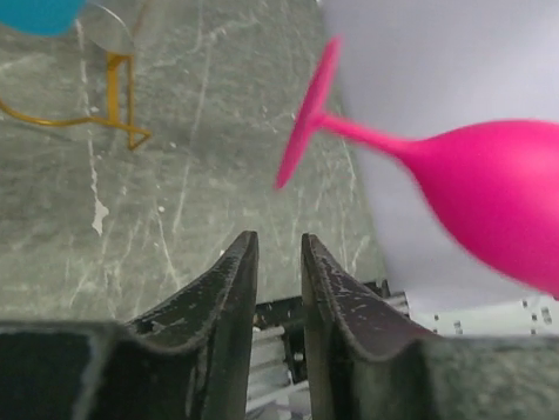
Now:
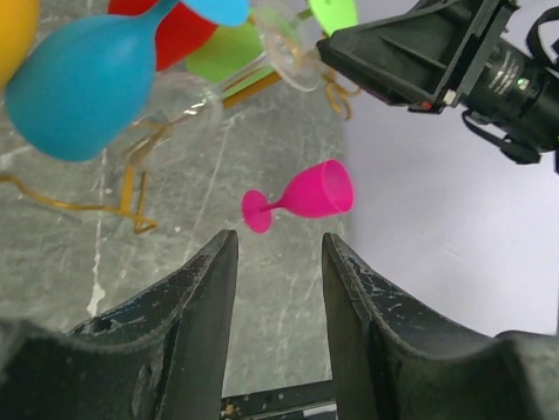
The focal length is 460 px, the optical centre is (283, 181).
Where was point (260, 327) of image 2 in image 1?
[273, 238]
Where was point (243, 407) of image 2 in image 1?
[268, 316]
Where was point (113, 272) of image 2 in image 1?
[113, 189]
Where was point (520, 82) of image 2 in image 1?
out of view
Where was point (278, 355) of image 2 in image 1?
[296, 264]
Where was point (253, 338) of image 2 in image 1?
[267, 248]
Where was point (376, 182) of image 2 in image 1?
[371, 91]
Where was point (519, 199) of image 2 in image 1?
[520, 78]
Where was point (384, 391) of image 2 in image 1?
on the gripper
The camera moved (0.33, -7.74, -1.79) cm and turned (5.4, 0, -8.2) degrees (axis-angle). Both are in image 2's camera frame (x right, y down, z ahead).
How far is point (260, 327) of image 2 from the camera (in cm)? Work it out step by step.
Match in image 1: (273, 238)
Lens distortion: small
Corrected for the turn = (273, 238) rotated by (-5.4, 0, 8.2) degrees = (262, 280)
Parallax in y = 280 - 327 = -47 px
Pixels from centre = 280 - 181 = 99 px
Depth = (focal length × move down - pixels from centre × move ahead) / parallax = (460 × (-7.74) - 99 × (-1.79)) / (-47) = (-3560.4 - (-177.21)) / (-47) = -3383.19 / (-47) = 72.0 cm
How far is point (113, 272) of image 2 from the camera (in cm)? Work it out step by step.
Match in image 1: (113, 189)
Lens distortion: small
Corrected for the turn = (113, 189) rotated by (-5.4, 0, 8.2) degrees = (110, 208)
Parallax in y = 208 - 272 = -64 px
Pixels from centre = 208 - 181 = 27 px
Depth = (focal length × move down - pixels from centre × move ahead) / parallax = (460 × (-7.74) - 27 × (-1.79)) / (-64) = (-3560.4 - (-48.33)) / (-64) = -3512.07 / (-64) = 54.9 cm
